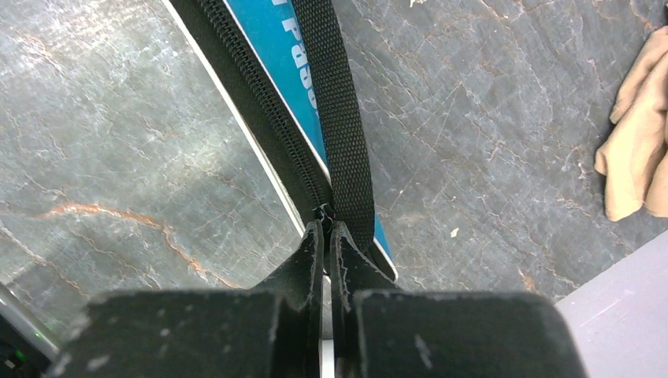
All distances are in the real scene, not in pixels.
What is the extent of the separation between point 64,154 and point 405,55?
0.861ft

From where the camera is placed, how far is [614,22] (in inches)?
12.20

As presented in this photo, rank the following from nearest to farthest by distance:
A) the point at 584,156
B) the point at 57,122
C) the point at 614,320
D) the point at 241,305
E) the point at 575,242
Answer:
the point at 241,305 → the point at 57,122 → the point at 584,156 → the point at 575,242 → the point at 614,320

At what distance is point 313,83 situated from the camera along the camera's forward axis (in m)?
0.144

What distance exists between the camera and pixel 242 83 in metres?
0.141

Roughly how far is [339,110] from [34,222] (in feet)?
0.800

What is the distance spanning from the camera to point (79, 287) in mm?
258

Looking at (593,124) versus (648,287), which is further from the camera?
(648,287)

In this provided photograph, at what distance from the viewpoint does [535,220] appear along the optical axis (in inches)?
13.48

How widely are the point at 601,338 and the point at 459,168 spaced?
298mm

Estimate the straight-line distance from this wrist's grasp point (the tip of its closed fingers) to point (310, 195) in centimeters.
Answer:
1.7

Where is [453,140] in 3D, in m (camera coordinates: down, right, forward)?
(-0.044, 0.107, 0.301)

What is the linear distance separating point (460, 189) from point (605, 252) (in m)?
0.207

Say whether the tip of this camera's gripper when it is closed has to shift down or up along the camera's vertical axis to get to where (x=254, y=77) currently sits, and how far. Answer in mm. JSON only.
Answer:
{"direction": "up", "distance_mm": 63}

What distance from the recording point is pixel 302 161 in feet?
0.469

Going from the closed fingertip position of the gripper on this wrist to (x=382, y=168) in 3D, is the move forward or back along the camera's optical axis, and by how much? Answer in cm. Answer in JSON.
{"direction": "forward", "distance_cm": 14.2}

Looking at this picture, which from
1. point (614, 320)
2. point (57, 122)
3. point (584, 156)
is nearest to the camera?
point (57, 122)

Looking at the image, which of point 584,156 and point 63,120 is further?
point 584,156

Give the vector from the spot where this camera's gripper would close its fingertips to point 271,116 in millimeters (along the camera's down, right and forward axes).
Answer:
(-47, -24, -7)

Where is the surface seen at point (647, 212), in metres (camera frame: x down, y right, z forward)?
(0.025, 0.351, 0.375)

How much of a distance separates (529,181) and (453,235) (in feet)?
0.305

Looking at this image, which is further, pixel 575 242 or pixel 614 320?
pixel 614 320

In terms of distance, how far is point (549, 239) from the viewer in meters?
0.353

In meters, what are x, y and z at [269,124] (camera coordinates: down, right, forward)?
(-0.027, -0.027, 0.143)

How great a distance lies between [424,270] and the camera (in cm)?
32.6

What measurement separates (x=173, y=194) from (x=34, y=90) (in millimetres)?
109

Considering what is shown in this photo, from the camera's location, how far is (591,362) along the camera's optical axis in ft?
1.349
